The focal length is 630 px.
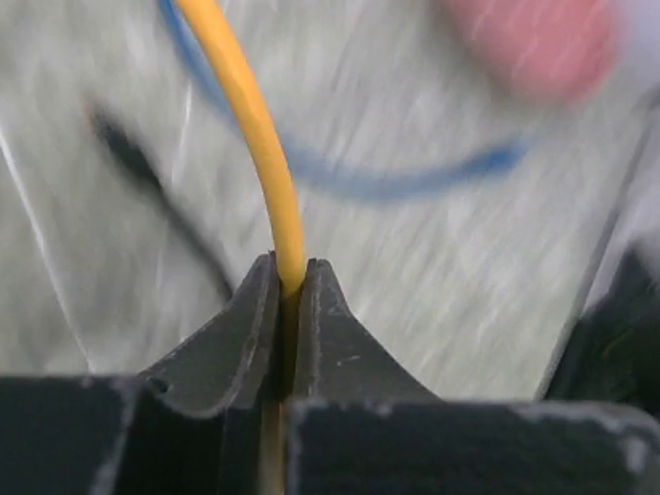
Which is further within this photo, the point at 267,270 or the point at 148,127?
the point at 148,127

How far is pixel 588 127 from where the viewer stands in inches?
18.61

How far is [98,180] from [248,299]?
16.4 centimetres

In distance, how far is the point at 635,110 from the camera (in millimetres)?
521

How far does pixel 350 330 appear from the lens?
10.0cm

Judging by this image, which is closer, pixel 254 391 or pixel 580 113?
pixel 254 391

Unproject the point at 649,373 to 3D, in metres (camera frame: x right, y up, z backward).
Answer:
(0.194, -0.076, -0.387)

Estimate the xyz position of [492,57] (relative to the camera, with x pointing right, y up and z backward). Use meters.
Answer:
(0.105, 0.123, -0.397)

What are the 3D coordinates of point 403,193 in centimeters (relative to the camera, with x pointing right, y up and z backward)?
(4.1, 3.0, -34.9)

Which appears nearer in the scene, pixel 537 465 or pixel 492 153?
pixel 537 465

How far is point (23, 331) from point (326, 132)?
172 mm

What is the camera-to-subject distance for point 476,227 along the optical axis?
379 mm

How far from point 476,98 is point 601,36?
15.0 cm

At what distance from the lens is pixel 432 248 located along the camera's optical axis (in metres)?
0.35

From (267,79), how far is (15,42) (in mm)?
115

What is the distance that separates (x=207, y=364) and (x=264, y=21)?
0.864 feet

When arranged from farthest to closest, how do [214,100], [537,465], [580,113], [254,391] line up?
1. [580,113]
2. [214,100]
3. [254,391]
4. [537,465]

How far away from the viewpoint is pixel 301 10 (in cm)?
32.8

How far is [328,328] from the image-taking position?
0.329ft

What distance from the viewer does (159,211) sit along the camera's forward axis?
0.873ft

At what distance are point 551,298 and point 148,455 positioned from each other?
1.319 ft

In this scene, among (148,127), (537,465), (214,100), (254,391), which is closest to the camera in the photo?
(537,465)

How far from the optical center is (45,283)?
0.774ft
